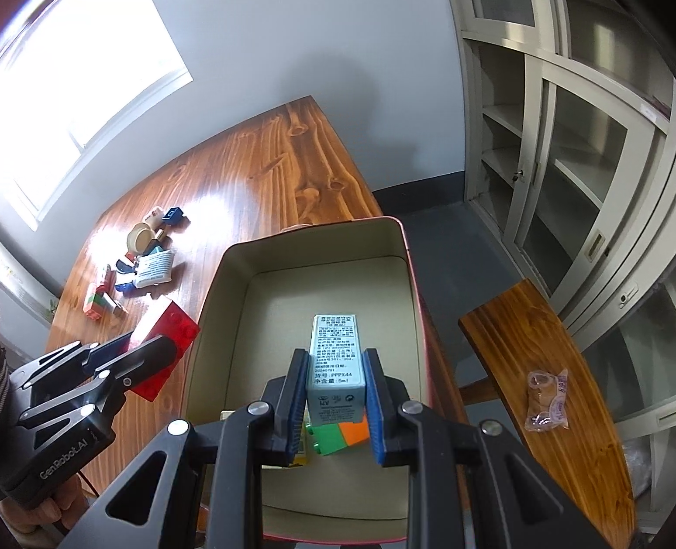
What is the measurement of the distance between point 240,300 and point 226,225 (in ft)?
0.559

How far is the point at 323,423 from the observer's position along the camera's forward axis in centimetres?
10.7

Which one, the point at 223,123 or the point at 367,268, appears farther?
the point at 223,123

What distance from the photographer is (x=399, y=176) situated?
1140 mm

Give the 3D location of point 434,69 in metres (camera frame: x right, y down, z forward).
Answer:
(0.364, -0.782, 0.749)

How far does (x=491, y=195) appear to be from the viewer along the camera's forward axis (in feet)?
3.956

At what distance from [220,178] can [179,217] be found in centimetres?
12.2

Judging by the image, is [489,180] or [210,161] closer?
[210,161]

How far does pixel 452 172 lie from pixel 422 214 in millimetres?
274

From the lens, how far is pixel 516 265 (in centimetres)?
97.5

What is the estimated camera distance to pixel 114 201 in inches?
33.65

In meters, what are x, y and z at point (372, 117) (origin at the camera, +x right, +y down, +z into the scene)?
(0.134, -0.603, 0.898)

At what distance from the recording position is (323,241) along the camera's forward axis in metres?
0.258

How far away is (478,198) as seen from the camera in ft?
4.088

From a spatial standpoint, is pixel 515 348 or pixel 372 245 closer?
pixel 372 245

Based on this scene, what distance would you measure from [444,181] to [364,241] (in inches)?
45.32

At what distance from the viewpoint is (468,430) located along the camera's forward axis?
0.069 m

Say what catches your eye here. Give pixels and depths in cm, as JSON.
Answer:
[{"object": "bench", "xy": [545, 361], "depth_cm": 40.3}, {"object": "small carton", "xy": [337, 361], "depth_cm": 11.4}, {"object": "small wrapped packet", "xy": [550, 398], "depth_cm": 33.1}]
